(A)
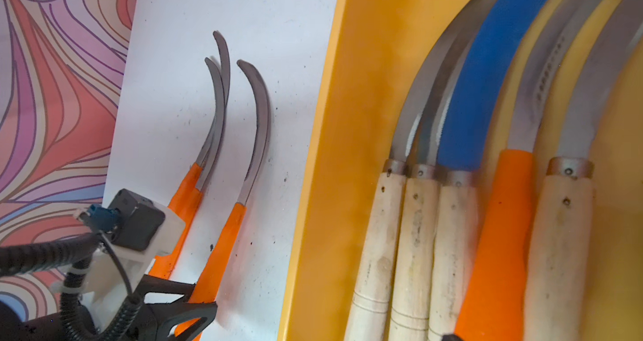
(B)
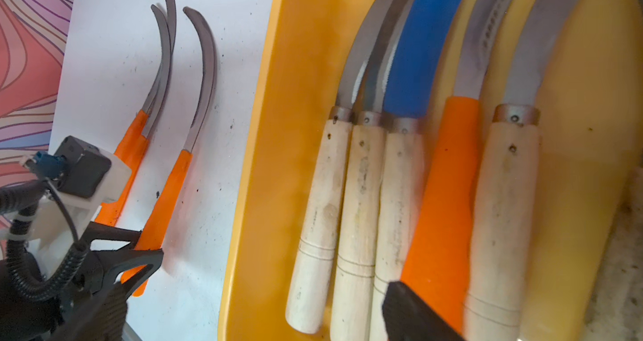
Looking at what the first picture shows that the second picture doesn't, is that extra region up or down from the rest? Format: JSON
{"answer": "up"}

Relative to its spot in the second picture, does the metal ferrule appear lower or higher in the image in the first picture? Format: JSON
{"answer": "lower"}

